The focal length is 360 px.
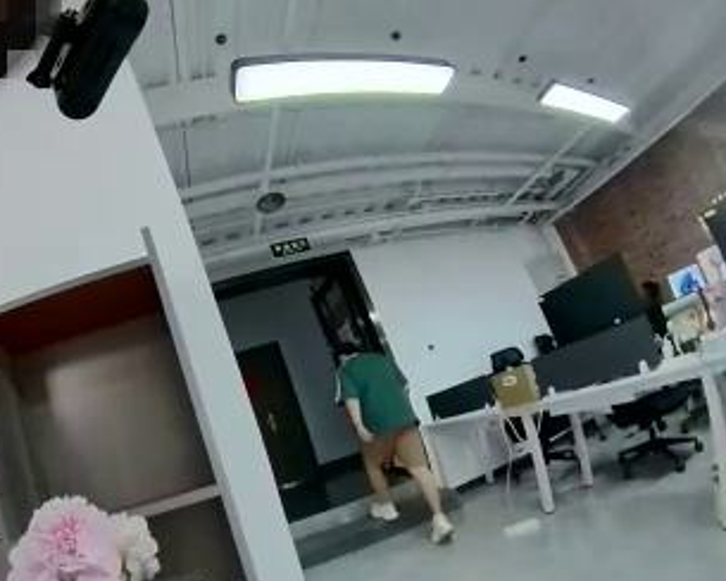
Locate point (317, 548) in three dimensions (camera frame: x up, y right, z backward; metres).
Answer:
(-2.021, -0.221, -2.421)

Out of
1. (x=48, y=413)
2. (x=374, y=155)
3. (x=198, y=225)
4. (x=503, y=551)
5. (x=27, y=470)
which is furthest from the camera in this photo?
(x=374, y=155)

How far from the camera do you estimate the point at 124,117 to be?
0.654 m

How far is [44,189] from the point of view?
517 millimetres

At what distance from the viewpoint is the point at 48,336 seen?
0.369 m

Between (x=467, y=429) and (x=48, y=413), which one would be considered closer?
(x=48, y=413)

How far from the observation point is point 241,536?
28.2cm

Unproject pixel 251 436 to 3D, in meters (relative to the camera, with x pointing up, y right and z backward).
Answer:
(-0.203, -0.150, -0.465)

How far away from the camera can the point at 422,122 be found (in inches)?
115.26

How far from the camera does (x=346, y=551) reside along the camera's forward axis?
7.922 ft

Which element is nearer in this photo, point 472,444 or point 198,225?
point 198,225

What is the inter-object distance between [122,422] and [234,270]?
296.0 cm

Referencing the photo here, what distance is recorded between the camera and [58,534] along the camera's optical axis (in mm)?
146

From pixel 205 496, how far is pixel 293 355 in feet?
11.289

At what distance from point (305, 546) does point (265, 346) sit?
1972 mm

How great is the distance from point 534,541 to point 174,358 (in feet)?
7.496

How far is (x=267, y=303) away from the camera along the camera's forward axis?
3796 millimetres

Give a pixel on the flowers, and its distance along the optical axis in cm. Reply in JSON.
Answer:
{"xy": [79, 546], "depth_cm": 14.6}
